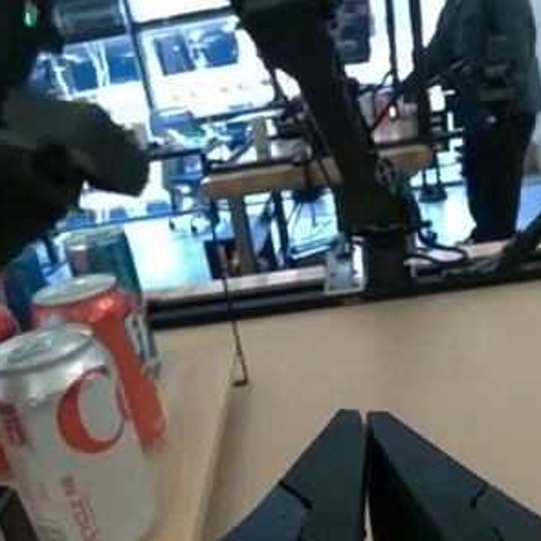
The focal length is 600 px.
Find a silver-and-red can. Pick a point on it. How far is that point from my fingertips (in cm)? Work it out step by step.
Where the fingertips would meet: pixel (361, 438), depth ≈ 11.0 cm
Silver-and-red can: pixel (54, 382), depth ≈ 28.7 cm
Ahead = object depth - fingertip depth = 28.7 - 11.0 = 17.7 cm
Right of the fingertips ≈ -13.2 cm
Down from the fingertips ≈ 0.4 cm
Straight-line distance = √(ahead² + right² + down²) = √(17.7² + (-13.2)² + 0.4²) = 22.1 cm
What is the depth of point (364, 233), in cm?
68.8
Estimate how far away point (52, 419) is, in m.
0.289
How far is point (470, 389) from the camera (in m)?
0.529
